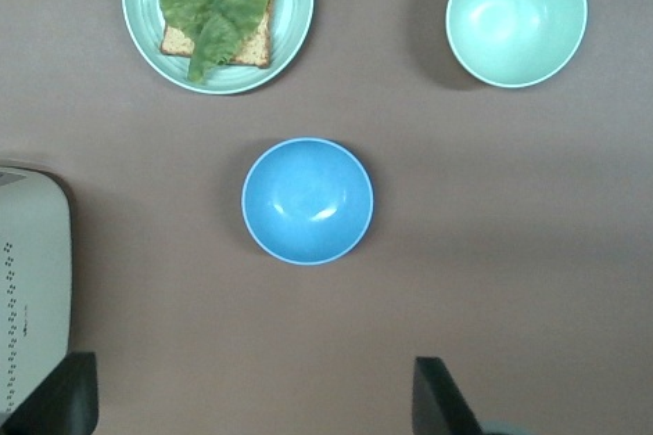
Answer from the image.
lateral delta fingertips to the blue bowl at x=308, y=187
Answer:
About 3.0 centimeters right.
Along the tool's pointing axis, how far past the tip is the blue bowl at x=308, y=187?
Answer:
Approx. 44.1 centimeters.
need the TCP aimed at the blue bowl at x=308, y=187, camera frame up or down?
Answer:
The gripper should go up.
